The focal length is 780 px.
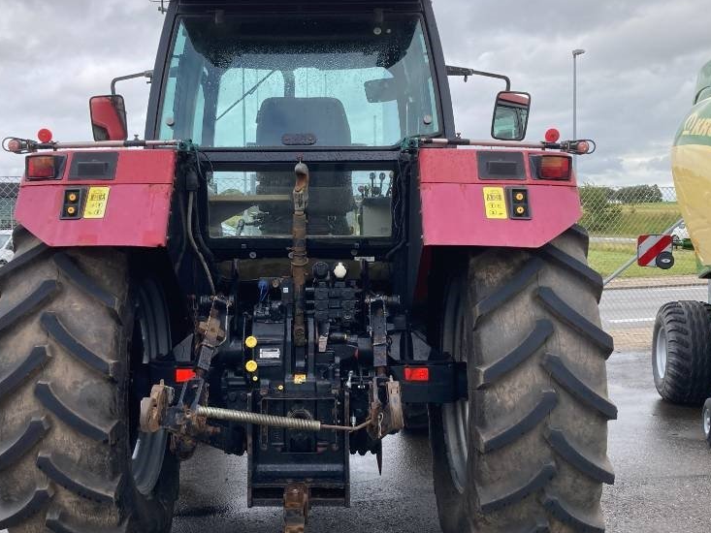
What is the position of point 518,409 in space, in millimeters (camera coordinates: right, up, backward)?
(595, -524, -2871)

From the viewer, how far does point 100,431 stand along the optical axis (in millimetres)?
2790

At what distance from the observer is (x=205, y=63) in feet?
12.8

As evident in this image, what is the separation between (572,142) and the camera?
10.6 feet

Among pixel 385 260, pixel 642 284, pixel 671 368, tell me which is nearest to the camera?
pixel 385 260

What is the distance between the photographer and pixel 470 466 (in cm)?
300

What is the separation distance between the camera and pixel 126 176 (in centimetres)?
293

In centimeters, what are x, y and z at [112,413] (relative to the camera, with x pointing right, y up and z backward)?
(-91, -55, -285)

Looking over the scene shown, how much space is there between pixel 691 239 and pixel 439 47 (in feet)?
11.1

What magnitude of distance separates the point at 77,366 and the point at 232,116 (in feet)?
5.11

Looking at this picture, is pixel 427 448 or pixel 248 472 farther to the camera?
pixel 427 448

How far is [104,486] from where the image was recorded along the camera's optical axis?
2.83 metres

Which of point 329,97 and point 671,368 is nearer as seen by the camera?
point 329,97

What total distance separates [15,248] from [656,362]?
6008mm

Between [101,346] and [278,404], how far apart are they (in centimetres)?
81

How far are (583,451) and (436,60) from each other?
2.03 m

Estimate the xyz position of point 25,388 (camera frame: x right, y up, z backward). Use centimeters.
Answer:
(-121, -45, -280)

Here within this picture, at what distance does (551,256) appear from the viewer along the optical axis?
3023 millimetres

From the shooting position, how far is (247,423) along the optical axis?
3079mm

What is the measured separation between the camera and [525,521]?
9.55 feet

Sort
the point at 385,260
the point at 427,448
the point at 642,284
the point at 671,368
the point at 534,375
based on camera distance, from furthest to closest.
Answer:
the point at 642,284 → the point at 671,368 → the point at 427,448 → the point at 385,260 → the point at 534,375

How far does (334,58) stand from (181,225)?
4.15 feet

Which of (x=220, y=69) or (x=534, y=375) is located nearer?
(x=534, y=375)
